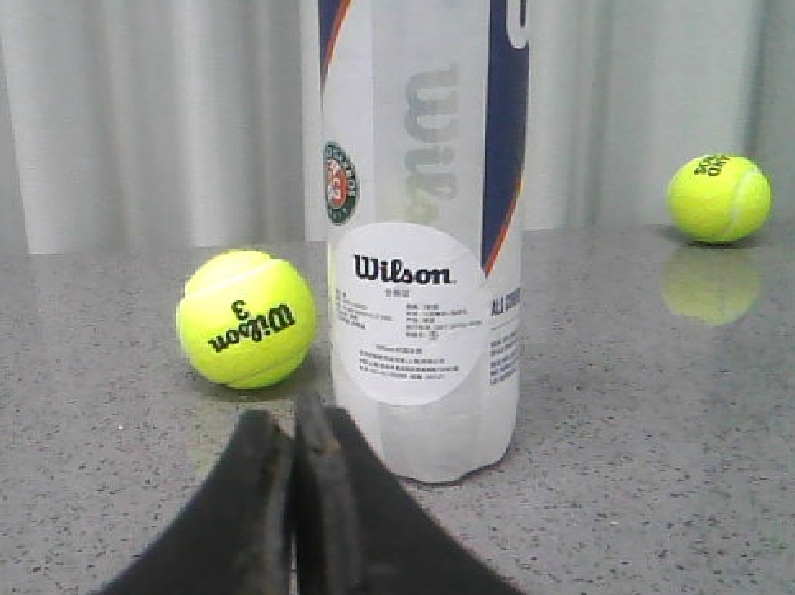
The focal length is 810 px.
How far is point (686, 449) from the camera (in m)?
0.330
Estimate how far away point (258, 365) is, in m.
0.378
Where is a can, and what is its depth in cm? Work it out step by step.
Position in the image: (421, 198)
Endpoints: (322, 201), (518, 201)
Size in pixels = 518 − 322 = 196 px
Real size ≈ 7.1 cm
Distance from the camera = focal length × real size ÷ size in pixels = 810 × 7.1 ÷ 196 = 29.3 cm
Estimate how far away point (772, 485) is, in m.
0.303
